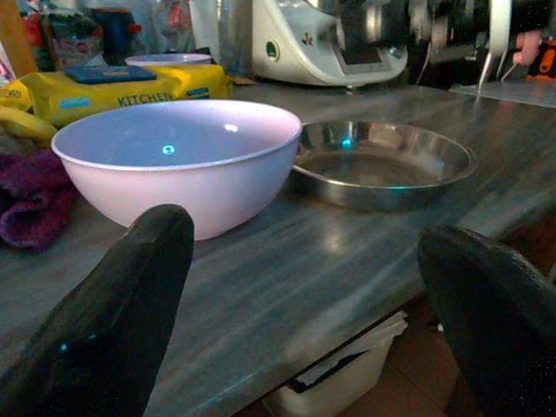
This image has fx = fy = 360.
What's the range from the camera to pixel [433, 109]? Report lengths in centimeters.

about 51.6 centimeters

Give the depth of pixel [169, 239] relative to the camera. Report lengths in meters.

about 0.082 meters

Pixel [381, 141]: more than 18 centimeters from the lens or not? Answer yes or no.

yes

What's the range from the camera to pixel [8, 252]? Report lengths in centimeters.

about 20.4 centimeters

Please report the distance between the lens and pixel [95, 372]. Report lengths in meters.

about 0.054 meters

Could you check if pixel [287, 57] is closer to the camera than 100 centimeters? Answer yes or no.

yes

